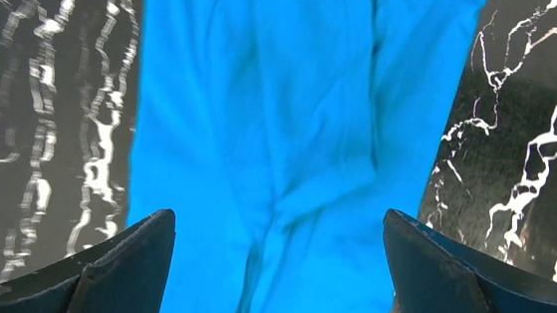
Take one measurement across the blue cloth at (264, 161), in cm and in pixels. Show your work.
True span ≈ 22.6 cm
Endpoints: (132, 153), (429, 171)
Span in the image = √((429 - 132)² + (171 - 153)²) = 298 px
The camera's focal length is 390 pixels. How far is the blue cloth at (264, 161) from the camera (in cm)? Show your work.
Distance = focal length · true span / span in the image = 390 · 22.6 / 298 = 29.6 cm
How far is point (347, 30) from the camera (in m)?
0.26
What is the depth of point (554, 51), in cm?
25.5
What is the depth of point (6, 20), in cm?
32.3
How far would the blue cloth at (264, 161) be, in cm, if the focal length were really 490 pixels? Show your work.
Distance = focal length · true span / span in the image = 490 · 22.6 / 298 = 37.2 cm
